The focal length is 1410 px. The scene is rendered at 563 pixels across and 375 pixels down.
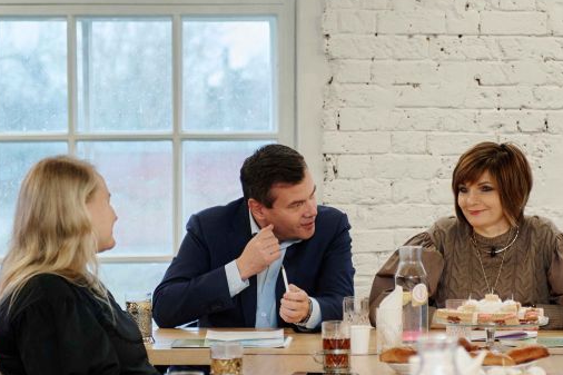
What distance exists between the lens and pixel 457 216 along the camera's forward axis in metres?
4.92

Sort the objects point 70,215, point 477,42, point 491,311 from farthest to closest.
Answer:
point 477,42 > point 491,311 > point 70,215

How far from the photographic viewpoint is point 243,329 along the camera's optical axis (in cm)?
457

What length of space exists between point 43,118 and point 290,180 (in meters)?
1.60

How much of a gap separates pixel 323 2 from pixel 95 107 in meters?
1.04

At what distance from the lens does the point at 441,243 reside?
193 inches

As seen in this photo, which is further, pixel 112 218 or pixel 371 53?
pixel 371 53

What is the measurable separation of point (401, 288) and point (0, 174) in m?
2.60

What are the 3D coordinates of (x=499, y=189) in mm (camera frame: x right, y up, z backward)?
(741, -6, -4798)

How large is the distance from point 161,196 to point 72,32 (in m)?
0.76

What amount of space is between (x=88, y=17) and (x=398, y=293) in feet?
8.32

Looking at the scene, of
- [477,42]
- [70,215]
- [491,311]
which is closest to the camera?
[70,215]

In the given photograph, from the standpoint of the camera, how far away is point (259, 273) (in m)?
4.92

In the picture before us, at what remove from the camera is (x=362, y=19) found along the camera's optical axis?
5661 mm

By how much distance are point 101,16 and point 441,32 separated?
1405 mm

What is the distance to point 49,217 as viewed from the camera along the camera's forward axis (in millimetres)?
3426

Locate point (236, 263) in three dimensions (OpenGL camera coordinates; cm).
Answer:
(-15, -25, -475)

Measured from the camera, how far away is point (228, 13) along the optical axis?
5921 mm

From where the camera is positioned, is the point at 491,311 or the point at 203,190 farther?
the point at 203,190

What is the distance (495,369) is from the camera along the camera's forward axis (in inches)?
119

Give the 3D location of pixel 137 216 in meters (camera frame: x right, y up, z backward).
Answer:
(-0.59, -0.12, -5.94)

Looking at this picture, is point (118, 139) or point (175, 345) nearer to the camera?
point (175, 345)

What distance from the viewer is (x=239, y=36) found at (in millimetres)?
5943
